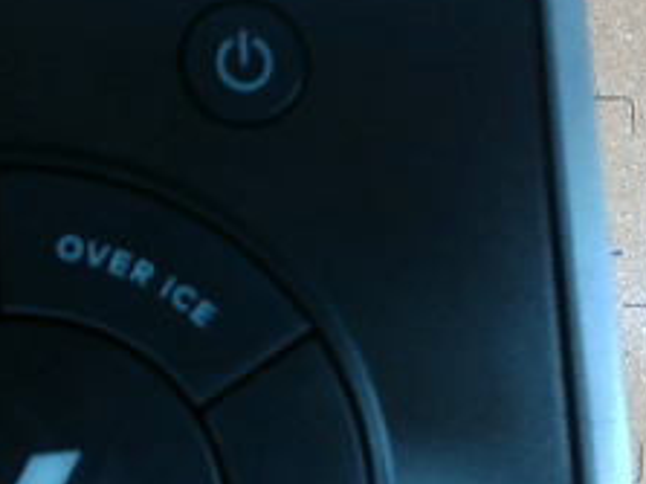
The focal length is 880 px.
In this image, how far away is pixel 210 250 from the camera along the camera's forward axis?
0.082 meters

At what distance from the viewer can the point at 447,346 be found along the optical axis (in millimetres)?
87

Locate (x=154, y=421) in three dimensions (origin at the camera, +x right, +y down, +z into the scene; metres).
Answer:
(-0.015, 0.016, 0.080)

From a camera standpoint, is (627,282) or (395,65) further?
(627,282)

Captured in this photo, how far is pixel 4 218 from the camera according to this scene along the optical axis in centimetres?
7.8

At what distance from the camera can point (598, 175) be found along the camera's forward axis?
0.092 m

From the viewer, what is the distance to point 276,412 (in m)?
0.083

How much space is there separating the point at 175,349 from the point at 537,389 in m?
0.036

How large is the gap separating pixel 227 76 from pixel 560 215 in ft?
0.118

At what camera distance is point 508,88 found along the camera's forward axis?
9.0cm

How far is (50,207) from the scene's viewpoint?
3.11 inches

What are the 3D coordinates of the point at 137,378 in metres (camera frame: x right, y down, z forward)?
(-0.017, 0.012, 0.080)

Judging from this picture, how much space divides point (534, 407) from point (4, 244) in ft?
0.173

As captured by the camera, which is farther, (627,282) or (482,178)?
(627,282)

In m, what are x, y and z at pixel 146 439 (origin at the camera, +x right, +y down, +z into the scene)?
(-0.016, 0.018, 0.080)

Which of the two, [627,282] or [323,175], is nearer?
[323,175]

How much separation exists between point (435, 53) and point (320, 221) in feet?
0.068

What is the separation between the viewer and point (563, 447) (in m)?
0.089

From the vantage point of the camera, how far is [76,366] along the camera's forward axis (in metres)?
0.079

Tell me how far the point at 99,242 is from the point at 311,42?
1.10 inches

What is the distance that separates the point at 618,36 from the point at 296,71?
0.385 m
